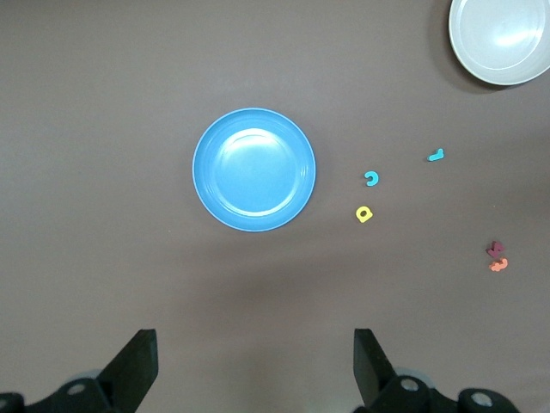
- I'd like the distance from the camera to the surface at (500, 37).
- It's about 530mm away.
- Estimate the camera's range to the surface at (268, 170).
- Somewhere near 552mm.
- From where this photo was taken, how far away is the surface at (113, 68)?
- I'd estimate 522mm.
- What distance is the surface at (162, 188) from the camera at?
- 555mm or so.
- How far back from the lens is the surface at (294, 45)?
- The surface at (294, 45) sits about 526mm away.
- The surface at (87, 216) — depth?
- I'd estimate 559mm.
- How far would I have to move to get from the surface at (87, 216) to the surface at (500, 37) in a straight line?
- I get 739mm.
